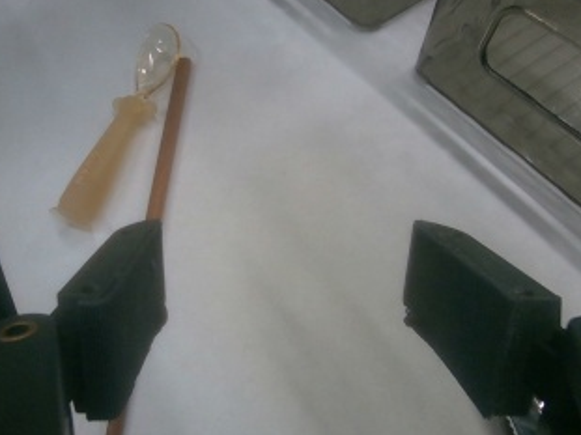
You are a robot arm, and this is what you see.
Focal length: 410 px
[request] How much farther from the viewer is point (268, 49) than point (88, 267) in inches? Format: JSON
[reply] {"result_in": 6.7}
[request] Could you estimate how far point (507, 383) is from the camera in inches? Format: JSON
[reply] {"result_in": 2.9}
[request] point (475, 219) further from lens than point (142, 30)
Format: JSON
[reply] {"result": false}
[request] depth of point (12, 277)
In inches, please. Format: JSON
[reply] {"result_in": 7.2}
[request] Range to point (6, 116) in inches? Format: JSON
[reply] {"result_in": 8.8}
